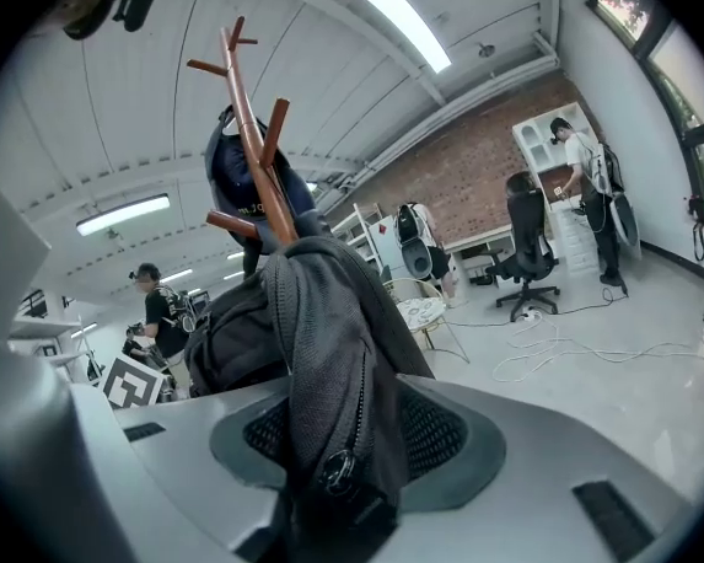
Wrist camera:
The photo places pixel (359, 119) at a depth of 215 centimeters.
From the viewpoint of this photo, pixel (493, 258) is 138 centimeters away.
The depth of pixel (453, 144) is 224 centimeters.
